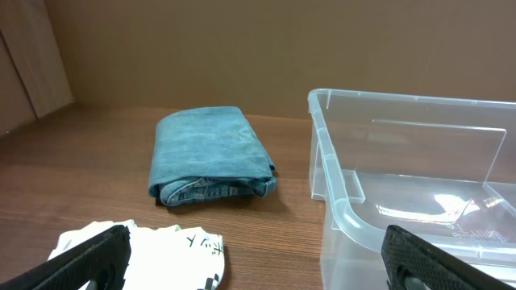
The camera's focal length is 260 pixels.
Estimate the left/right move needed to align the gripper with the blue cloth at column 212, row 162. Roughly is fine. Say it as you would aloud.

six centimetres to the left

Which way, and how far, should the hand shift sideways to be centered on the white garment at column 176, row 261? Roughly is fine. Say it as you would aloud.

eight centimetres to the left

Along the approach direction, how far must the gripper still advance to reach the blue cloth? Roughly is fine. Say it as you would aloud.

twenty-four centimetres

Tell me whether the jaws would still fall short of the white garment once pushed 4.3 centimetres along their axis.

yes

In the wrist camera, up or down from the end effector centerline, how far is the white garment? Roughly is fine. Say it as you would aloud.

thirteen centimetres down

